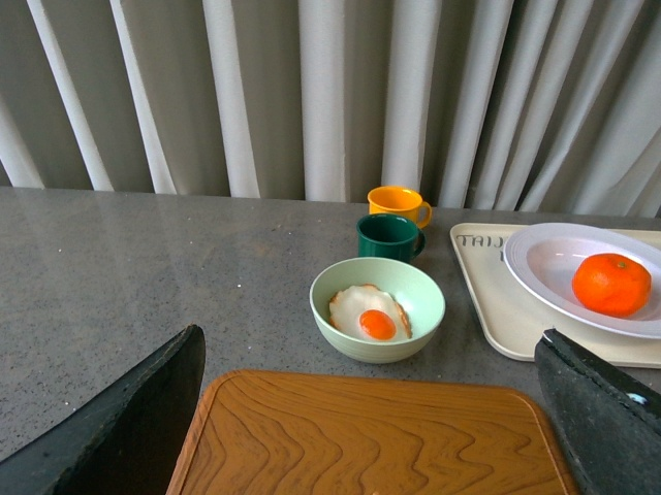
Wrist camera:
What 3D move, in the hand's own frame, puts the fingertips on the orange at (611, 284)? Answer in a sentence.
You'd move 28.8 cm to the right, 17.3 cm down and 27.8 cm forward.
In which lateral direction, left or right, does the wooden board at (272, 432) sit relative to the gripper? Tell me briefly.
Pretty sure it's left.
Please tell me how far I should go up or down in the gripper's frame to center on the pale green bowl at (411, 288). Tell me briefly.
Move 18.5 cm down.
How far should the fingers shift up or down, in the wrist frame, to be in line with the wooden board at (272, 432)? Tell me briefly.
Move 21.3 cm down.
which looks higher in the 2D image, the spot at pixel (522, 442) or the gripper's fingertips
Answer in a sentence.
In the 2D image, the gripper's fingertips appear higher than the spot at pixel (522, 442).
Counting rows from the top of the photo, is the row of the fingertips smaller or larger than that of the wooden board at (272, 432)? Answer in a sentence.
The row number is smaller for the fingertips.
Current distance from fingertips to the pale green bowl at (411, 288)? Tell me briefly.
roughly 35.1 cm
